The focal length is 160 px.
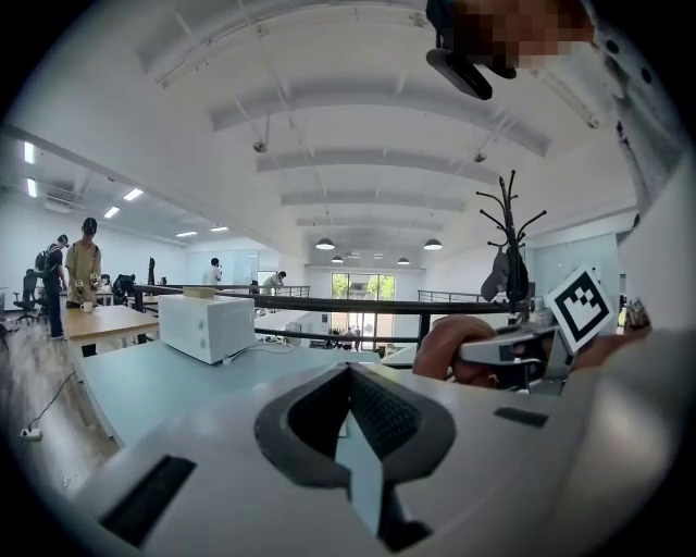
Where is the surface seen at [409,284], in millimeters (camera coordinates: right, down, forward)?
(2448, 160, 6186)

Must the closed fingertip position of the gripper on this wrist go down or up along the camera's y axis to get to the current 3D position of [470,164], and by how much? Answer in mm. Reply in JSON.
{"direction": "up", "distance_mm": 2497}

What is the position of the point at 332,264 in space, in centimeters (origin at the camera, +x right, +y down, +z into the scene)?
(-58.7, -62.7, 658.6)

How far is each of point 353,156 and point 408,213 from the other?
8.347 ft

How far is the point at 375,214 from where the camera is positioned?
500.8 cm

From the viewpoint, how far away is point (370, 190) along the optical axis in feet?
13.184

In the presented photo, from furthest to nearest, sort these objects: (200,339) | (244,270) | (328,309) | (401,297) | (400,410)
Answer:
(401,297) → (244,270) → (328,309) → (200,339) → (400,410)

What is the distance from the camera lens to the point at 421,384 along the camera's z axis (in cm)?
7.3

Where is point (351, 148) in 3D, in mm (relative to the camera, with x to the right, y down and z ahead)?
(100, -2609, 2734)

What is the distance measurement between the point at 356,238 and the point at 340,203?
6.205ft

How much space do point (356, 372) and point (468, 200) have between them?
5451 mm

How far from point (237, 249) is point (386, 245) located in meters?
5.403

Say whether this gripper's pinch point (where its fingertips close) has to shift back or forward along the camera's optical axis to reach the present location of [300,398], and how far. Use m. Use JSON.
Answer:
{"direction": "back", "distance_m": 0.045}

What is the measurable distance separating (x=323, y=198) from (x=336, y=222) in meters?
1.241

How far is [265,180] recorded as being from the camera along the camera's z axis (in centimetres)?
352.0

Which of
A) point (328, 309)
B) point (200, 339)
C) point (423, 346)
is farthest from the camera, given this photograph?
point (328, 309)

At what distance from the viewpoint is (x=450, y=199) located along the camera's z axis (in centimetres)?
384.2

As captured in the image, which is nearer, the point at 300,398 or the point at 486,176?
the point at 300,398

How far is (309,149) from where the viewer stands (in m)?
2.720

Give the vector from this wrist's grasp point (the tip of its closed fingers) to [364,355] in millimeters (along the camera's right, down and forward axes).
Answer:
(84, 328, 681)

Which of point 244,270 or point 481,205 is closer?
point 481,205

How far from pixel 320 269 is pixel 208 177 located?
4.981 metres

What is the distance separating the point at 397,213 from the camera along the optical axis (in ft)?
15.708

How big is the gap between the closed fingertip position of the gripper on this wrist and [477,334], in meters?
0.185

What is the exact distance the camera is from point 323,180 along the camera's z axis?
3644 mm

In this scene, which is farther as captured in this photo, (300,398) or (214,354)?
(214,354)

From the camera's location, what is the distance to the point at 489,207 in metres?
3.589
